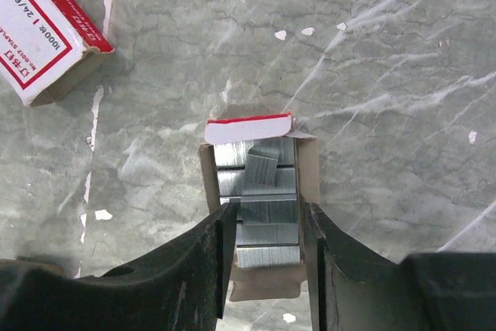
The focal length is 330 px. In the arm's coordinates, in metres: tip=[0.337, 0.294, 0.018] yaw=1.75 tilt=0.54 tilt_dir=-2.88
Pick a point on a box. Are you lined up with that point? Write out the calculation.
Box: pixel (28, 27)
Spot straight below the gripper: (270, 208)
Error right in the image ≈ -0.086 m
Error up in the image ≈ 0.077 m
Image right, in the arm's axes = (cos(yaw), sin(yaw)) = (cos(1.75), sin(1.75)) = (-0.178, 0.984)
Image up, in the arm's axes = (-sin(yaw), cos(yaw)) = (-0.984, -0.178)
Move = error right × image right + error up × image up = -0.086 × (-0.178, 0.984) + 0.077 × (-0.984, -0.178) = (-0.060, -0.098) m
Goal = tip + move = (0.337, 0.294) + (-0.060, -0.098) = (0.277, 0.196) m
Length of the move = √((-0.060)² + (-0.098)²) = 0.115 m
Lined up (within 0.02 m)? 0.115 ≥ 0.02, so no
